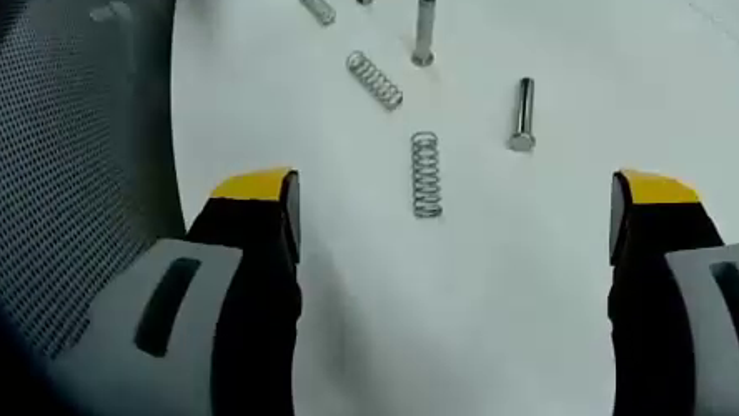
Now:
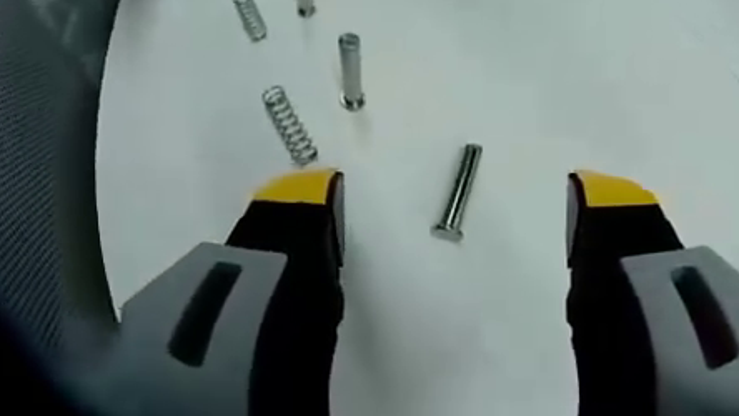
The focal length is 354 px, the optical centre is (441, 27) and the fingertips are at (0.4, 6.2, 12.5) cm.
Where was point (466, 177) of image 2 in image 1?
[525, 101]
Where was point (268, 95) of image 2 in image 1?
[350, 60]
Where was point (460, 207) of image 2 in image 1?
[525, 121]
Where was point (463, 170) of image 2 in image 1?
[523, 96]
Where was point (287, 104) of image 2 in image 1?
[369, 64]
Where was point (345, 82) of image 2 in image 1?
[417, 42]
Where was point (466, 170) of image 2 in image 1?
[525, 96]
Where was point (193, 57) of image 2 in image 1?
[269, 41]
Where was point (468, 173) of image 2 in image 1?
[526, 98]
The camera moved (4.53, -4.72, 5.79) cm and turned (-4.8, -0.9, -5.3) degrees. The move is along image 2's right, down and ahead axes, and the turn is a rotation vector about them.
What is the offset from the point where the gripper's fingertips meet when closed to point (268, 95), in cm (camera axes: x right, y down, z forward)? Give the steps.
Match in image 1: (350, 60)
Lens distortion: too large to triangulate
Depth by eye ~ 20.3 cm
Right of the camera ~ -11.0 cm
Down from the camera ~ 4.4 cm
Offset = (right, down, depth) - fingertips = (-11.0, 4.4, 20.3) - (0.4, 6.2, 12.5) = (-11.4, -1.8, 7.8) cm
If I closed now, would that point be between the fingertips? no
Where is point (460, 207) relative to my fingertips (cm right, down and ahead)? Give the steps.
Match in image 1: (525, 121)
Lens distortion: too large to triangulate
Depth by eye ~ 17.3 cm
Right of the camera ~ 1.0 cm
Down from the camera ~ 9.7 cm
Offset = (right, down, depth) - fingertips = (1.0, 9.7, 17.3) - (0.4, 6.2, 12.5) = (0.6, 3.5, 4.8) cm
If I closed now, would that point be between the fingertips? no
